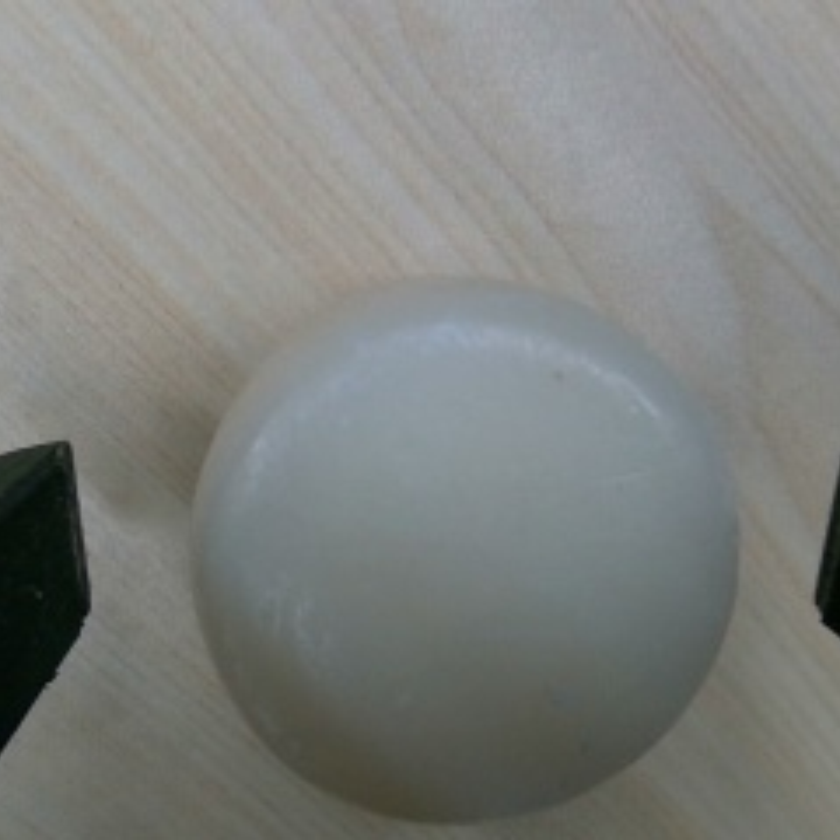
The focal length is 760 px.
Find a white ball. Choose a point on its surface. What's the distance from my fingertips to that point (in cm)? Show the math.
Where the fingertips would meet: pixel (443, 463), depth: about 11.2 cm
White ball: pixel (463, 505), depth: about 8.6 cm
Forward = object depth - fingertip depth = 8.6 - 11.2 = -2.6 cm
Right of the fingertips: about 0.0 cm
Down from the fingertips: about 0.3 cm
Distance = sqrt(forward^2 + right^2 + down^2) = sqrt((-2.6)^2 + 0.0^2 + 0.3^2) = 2.6 cm
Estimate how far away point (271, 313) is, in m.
0.113
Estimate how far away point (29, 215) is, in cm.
10.8
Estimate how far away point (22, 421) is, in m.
0.112
